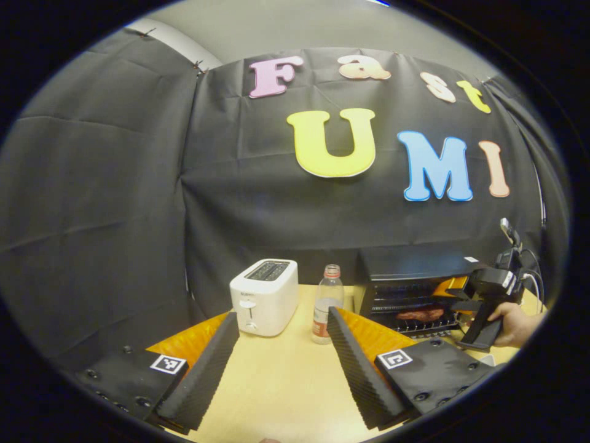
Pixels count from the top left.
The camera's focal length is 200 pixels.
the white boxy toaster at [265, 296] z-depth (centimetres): 40
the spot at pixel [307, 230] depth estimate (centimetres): 74
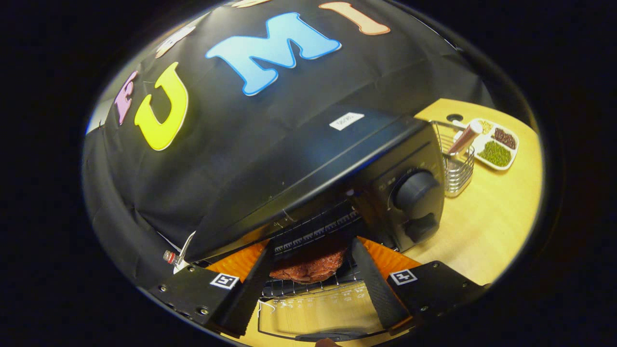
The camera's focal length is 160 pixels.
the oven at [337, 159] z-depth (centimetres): 9
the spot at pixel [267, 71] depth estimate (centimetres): 31
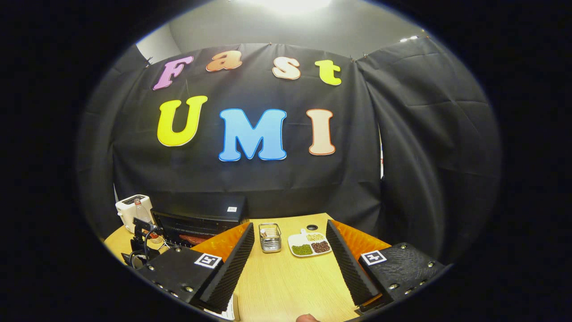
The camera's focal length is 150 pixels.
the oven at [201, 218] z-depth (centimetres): 32
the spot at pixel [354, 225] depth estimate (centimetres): 76
